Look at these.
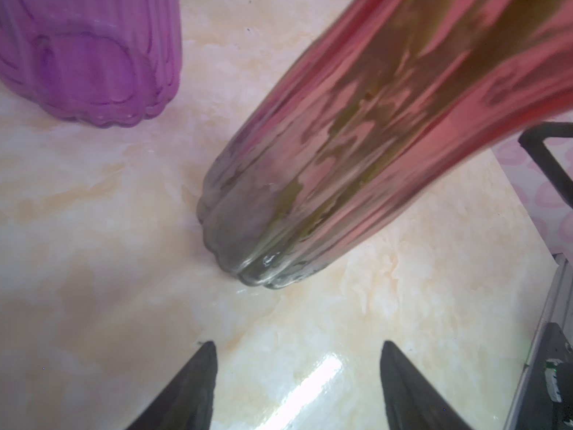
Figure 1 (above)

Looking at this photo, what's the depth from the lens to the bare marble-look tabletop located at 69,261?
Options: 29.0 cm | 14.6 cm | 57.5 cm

14.6 cm

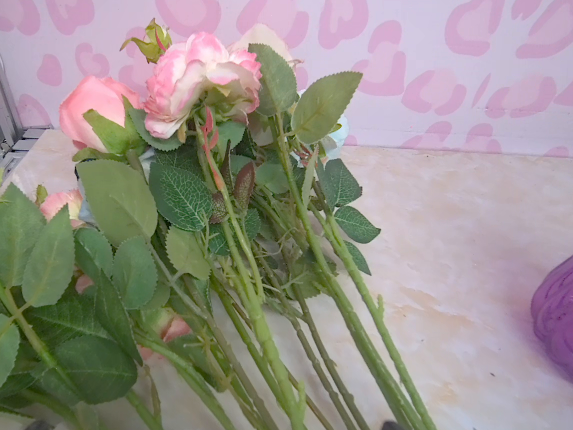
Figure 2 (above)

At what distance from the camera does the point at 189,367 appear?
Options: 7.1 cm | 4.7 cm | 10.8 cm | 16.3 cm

16.3 cm

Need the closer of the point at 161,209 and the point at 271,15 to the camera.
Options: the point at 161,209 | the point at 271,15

the point at 161,209

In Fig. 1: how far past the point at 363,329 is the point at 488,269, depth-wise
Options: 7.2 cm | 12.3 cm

12.3 cm

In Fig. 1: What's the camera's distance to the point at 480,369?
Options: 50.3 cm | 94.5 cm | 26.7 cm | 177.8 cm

26.7 cm

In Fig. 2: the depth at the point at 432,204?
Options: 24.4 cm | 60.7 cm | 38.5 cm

38.5 cm

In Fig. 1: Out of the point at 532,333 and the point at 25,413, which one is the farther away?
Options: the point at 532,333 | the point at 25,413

the point at 532,333

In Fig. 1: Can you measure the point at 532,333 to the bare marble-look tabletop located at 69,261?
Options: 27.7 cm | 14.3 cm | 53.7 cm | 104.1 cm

53.7 cm

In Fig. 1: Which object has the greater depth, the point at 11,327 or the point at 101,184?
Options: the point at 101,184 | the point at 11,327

the point at 101,184

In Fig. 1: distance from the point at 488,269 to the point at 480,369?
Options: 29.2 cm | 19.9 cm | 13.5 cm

13.5 cm

